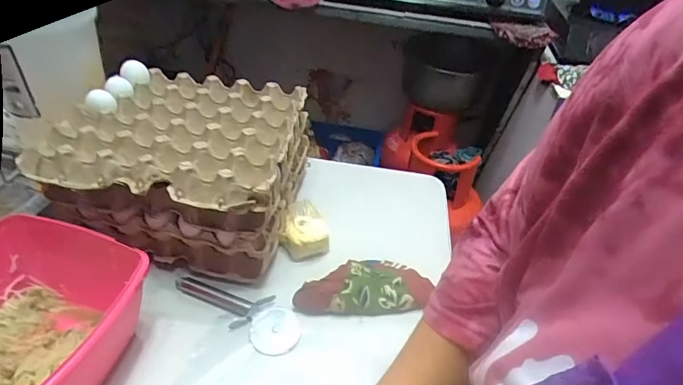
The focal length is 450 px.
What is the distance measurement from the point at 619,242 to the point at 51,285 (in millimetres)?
606

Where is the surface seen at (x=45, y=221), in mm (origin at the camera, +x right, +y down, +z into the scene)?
(-333, 33, 509)

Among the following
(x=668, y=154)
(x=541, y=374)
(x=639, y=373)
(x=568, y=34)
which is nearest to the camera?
(x=639, y=373)

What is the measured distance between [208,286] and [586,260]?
0.503 m

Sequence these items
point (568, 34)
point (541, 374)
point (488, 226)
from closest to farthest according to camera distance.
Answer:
point (541, 374) < point (488, 226) < point (568, 34)

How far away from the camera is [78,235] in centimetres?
50.8

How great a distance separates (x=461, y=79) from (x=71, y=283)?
1150mm

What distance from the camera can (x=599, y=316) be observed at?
0.196 metres

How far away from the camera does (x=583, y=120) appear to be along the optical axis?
0.228 meters

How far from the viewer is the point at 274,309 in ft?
1.925

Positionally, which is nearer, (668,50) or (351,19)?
(668,50)

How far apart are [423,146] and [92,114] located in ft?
3.155

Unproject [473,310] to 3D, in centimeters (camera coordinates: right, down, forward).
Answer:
(10.9, 9.7, 37.4)

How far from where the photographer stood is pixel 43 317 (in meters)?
0.535

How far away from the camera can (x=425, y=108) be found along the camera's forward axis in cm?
150.8

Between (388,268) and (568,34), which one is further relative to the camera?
(568,34)

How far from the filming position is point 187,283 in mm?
605

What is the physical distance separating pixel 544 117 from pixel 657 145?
3.864ft

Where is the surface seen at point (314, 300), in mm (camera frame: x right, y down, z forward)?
(-35, 140, 588)

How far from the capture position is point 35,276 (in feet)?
1.807

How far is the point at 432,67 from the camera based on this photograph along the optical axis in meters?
1.300

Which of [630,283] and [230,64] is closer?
[630,283]

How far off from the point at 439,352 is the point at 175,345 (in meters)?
0.331
